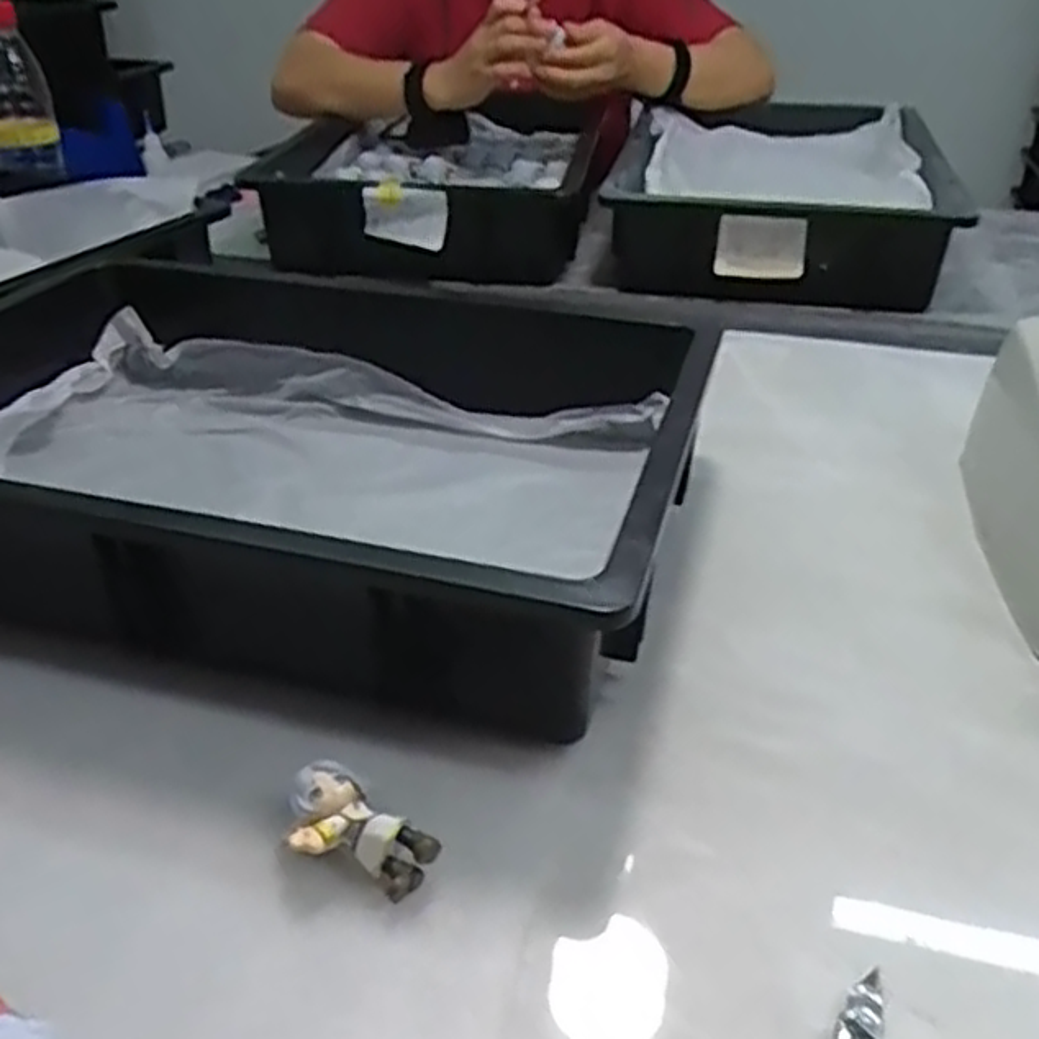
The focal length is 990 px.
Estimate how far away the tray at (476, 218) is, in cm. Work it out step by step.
Endpoints: (242, 184), (585, 189)
Actual span ≈ 37.1 cm
Apparent span = √((585 − 242)² + (189 − 184)²) = 343 px
Depth = focal length × actual span ÷ apparent span = 990 × 37.1 ÷ 343 = 107.1 cm
